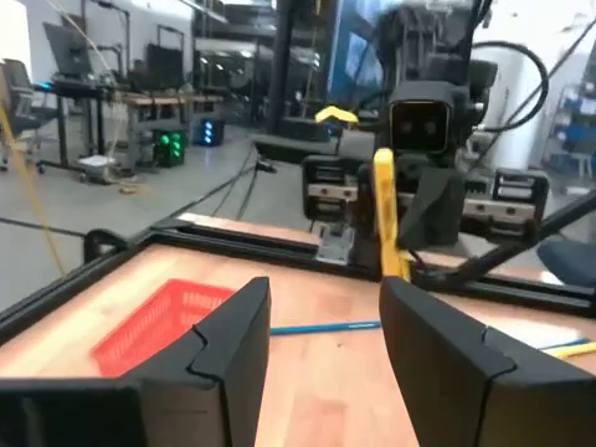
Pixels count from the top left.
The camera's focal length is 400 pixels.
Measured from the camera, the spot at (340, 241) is 0.71 m away.
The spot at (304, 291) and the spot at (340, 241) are 0.15 m apart.
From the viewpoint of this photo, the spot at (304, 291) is 0.59 m away.
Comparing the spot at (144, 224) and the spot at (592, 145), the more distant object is the spot at (592, 145).
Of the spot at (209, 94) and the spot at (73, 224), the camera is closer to the spot at (73, 224).
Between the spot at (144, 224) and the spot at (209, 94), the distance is 2.91 m.
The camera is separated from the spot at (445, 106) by 0.30 m.
